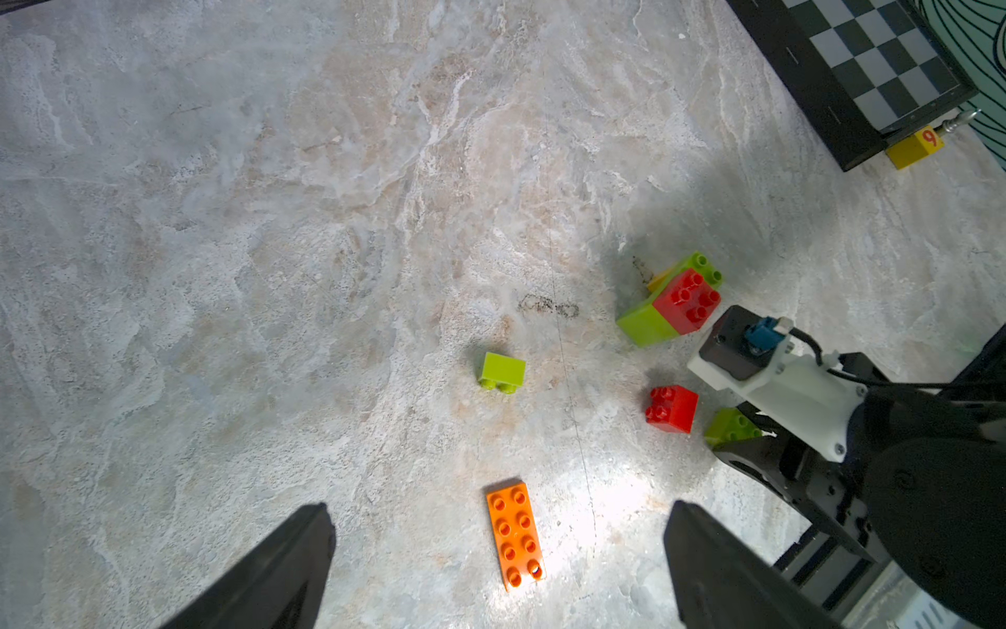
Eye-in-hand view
Would a gripper starting at the left edge of the image have less or more risk of hitting the small red studded plastic brick seen at (x=672, y=409) than one at the right edge?
Answer: Less
Rejecting the object shown higher in the frame, which of the small red studded plastic brick seen at (x=672, y=409) or the orange brick seen at (x=522, y=566) would be chosen?
Answer: The orange brick
